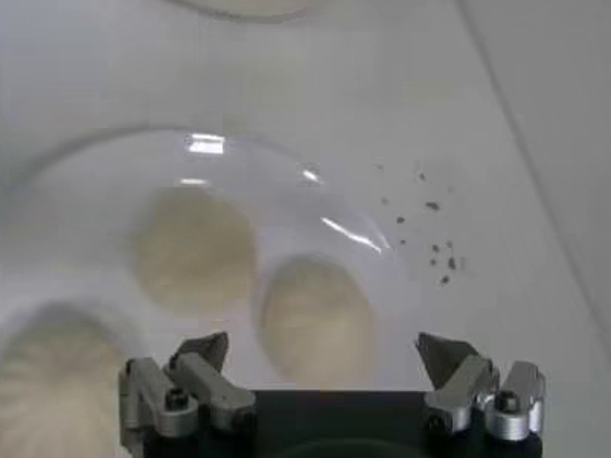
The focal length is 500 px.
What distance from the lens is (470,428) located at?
0.495ft

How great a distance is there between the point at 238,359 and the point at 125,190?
0.135 meters

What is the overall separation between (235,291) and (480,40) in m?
0.432

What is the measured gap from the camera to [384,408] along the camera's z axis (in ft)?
0.510

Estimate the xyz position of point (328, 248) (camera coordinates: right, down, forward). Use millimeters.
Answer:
(17, 15, 384)

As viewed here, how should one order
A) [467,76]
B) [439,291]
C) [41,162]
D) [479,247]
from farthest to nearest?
1. [467,76]
2. [479,247]
3. [439,291]
4. [41,162]

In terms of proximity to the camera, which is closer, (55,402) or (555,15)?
(55,402)

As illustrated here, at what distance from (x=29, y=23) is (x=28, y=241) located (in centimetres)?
18.0

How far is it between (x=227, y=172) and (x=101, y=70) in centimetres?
12.5

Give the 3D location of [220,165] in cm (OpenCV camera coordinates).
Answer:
(-6.2, -4.6, 36.0)

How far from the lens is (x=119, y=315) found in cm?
31.0

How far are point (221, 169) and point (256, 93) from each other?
95 mm

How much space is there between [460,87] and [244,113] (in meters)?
0.256

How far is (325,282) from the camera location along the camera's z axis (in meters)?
0.375

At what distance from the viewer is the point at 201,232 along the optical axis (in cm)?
34.9

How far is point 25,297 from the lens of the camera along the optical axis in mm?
284

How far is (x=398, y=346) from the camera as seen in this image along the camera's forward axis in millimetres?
378

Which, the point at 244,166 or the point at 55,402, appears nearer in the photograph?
the point at 55,402

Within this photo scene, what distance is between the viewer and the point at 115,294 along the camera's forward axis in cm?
31.2

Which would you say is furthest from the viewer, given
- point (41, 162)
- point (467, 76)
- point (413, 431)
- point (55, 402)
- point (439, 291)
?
point (467, 76)

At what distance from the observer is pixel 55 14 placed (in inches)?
14.75

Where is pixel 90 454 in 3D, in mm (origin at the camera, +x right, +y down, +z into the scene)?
(-107, 112, 246)
